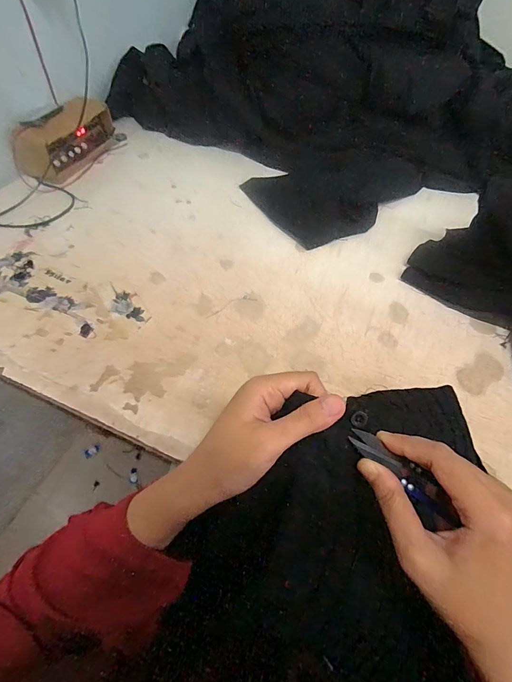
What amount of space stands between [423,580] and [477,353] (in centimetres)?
35.3

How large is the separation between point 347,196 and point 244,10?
467 millimetres

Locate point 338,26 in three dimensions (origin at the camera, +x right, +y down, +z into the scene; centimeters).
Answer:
(16.6, -63.6, 65.5)

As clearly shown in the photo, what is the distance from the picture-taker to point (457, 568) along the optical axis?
0.189m

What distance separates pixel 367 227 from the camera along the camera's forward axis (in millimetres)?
598

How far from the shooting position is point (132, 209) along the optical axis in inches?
23.78

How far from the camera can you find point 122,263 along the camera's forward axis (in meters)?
0.535

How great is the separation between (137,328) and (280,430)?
317mm

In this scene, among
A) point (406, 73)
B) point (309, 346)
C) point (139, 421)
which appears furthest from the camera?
point (406, 73)

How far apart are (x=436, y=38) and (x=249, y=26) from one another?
1.250ft

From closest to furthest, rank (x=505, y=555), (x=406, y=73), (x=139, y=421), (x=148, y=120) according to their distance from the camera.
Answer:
(x=505, y=555)
(x=139, y=421)
(x=406, y=73)
(x=148, y=120)

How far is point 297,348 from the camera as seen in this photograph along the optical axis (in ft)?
1.506

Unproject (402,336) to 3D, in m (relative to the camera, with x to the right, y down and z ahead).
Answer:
(0.200, -0.007, 0.472)

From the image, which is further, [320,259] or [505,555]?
[320,259]

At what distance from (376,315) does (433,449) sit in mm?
310

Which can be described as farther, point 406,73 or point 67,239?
point 406,73

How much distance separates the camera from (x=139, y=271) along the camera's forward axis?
527mm

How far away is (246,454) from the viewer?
0.217 metres

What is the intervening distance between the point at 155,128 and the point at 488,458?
858 millimetres

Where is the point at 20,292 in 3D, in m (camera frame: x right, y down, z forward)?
(-0.327, -0.070, 0.497)

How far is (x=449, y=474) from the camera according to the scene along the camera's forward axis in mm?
196

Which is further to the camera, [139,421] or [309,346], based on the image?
[309,346]

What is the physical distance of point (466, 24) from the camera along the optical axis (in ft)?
2.150
